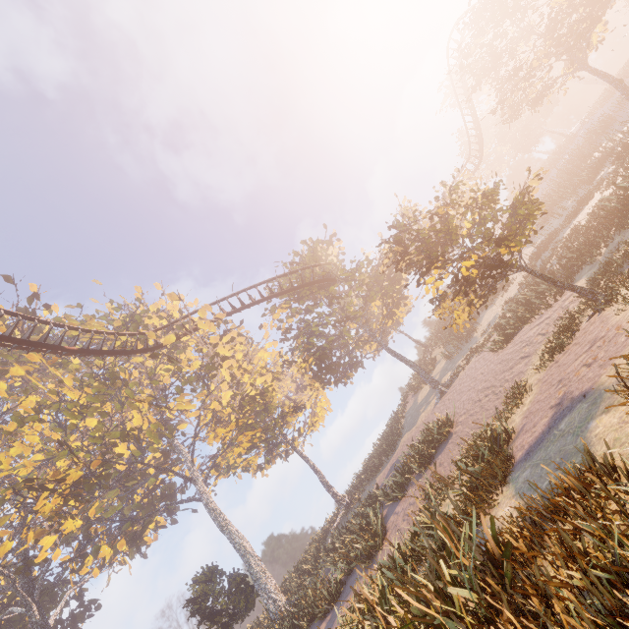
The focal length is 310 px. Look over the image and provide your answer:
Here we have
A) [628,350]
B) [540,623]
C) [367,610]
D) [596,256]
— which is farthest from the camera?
[596,256]

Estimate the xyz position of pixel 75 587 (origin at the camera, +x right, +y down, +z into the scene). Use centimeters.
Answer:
(-1990, 2268, 2616)

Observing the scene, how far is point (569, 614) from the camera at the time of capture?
2582 millimetres

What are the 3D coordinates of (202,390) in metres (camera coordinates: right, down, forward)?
(-12.65, 8.64, 35.66)

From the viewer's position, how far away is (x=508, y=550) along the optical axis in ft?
13.0

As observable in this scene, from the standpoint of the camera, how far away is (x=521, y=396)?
11.6 meters

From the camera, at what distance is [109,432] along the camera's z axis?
69.0ft

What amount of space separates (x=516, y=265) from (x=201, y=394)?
78.1 feet

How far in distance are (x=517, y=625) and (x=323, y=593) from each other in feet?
46.5

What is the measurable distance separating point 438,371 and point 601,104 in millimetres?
42029

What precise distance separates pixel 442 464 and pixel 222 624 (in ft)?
61.4

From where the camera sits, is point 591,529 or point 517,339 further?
point 517,339

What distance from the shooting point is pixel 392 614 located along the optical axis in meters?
7.34

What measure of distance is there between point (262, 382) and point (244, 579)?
1579 centimetres

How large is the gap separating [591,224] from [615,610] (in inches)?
817

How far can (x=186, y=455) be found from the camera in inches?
1144

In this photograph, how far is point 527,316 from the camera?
15.9m

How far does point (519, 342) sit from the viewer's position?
15.5 metres

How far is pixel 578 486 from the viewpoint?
3.43 meters

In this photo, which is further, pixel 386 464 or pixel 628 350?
pixel 386 464

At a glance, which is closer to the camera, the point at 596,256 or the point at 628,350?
the point at 628,350

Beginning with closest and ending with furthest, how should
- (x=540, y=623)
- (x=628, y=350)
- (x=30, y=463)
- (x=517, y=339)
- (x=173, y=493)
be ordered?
(x=540, y=623) → (x=628, y=350) → (x=517, y=339) → (x=30, y=463) → (x=173, y=493)

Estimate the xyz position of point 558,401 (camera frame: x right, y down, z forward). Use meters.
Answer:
(5.94, 2.11, 7.64)
